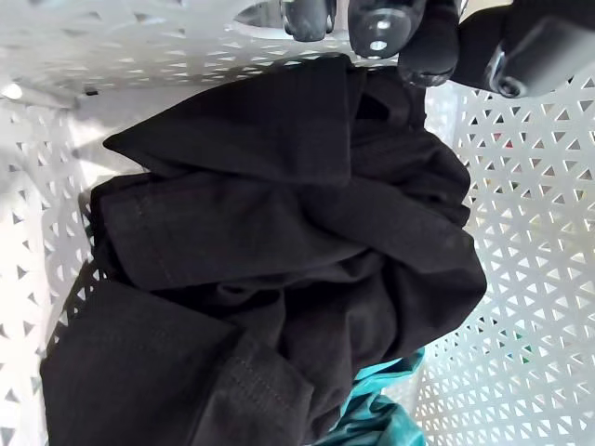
Looking at this photo, what's the depth of the point at (x=504, y=45)?
(a) 66 millimeters
(b) 40 millimeters
Answer:
b
Need depth of the point at (x=562, y=137) from the camera.
(a) 44 millimeters
(b) 127 millimeters
(c) 75 millimeters
Answer:
b
How far apart, point to point, are the point at (x=504, y=45) and the point at (x=548, y=45)?
Answer:
7 millimeters
